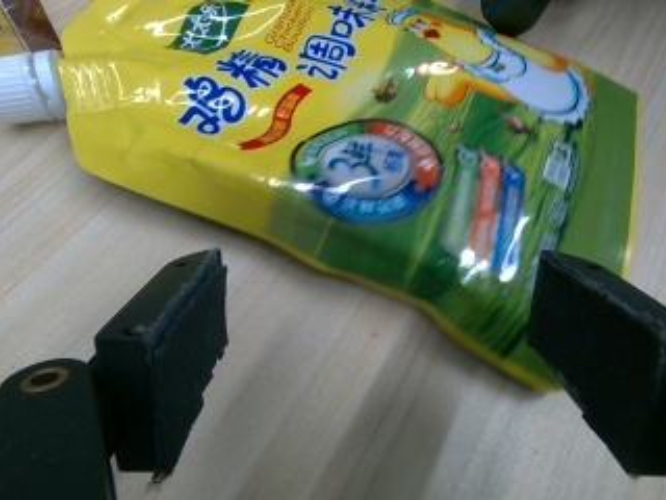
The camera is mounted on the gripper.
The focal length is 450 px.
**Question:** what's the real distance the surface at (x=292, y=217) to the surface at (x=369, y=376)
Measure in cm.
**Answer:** My estimate is 4.8 centimetres.

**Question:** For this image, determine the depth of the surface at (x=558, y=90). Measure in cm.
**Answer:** Roughly 14.7 centimetres from the viewpoint.

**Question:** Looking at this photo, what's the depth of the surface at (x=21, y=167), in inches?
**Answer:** 5.6 inches from the camera.

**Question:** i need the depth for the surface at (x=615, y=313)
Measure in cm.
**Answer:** It's roughly 7.2 centimetres from the lens.

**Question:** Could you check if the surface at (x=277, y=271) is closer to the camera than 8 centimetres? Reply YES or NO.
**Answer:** NO

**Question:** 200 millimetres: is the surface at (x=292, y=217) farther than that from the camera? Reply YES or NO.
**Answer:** NO

